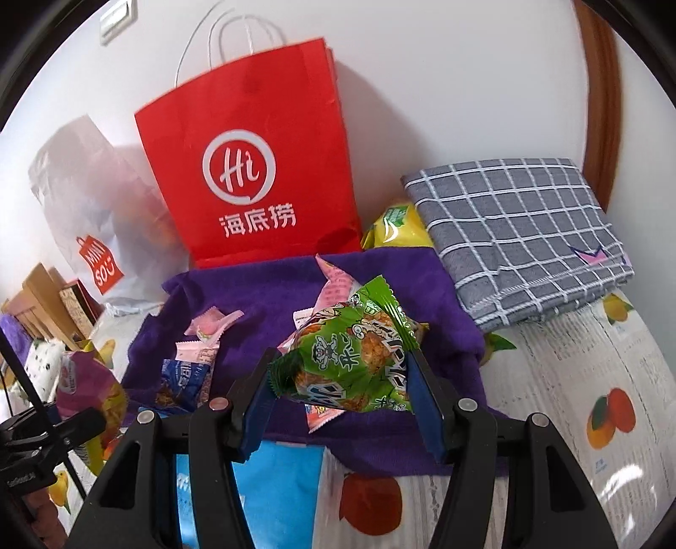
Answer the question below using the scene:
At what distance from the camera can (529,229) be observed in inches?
10.35

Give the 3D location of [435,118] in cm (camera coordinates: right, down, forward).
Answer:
(12.7, -23.3, 28.8)

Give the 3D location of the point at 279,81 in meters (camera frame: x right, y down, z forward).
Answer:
(-0.059, -0.188, 0.177)

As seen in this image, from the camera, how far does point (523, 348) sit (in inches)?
7.82

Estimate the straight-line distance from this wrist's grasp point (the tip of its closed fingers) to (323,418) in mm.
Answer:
78

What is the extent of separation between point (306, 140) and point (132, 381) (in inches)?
11.88

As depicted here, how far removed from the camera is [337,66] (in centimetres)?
24.5

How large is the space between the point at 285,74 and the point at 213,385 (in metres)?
0.298

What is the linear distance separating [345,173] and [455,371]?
208mm

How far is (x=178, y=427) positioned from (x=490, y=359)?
0.228 m

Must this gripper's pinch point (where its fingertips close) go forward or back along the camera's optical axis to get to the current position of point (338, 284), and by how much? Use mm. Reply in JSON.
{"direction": "forward", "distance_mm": 58}

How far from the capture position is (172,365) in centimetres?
19.8

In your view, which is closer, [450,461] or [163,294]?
[450,461]

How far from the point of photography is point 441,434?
0.066m

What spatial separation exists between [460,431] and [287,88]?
0.269 metres

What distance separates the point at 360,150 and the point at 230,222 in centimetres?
19.6

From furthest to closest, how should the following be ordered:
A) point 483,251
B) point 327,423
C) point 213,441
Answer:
point 483,251
point 327,423
point 213,441

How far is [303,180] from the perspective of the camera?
0.245m

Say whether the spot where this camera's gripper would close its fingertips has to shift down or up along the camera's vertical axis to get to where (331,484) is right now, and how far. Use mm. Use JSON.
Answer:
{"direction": "down", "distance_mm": 77}

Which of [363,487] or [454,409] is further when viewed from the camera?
[363,487]

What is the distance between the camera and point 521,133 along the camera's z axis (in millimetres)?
282

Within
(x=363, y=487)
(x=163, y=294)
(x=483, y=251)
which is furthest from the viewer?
(x=163, y=294)

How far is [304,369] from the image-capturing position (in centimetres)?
10.2

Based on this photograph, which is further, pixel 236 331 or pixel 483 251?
pixel 236 331

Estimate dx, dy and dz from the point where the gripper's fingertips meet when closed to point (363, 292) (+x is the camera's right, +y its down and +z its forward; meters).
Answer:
(0.009, -0.034, 0.003)

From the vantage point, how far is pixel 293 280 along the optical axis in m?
0.305

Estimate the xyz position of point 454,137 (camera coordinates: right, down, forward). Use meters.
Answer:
(0.159, -0.214, 0.304)
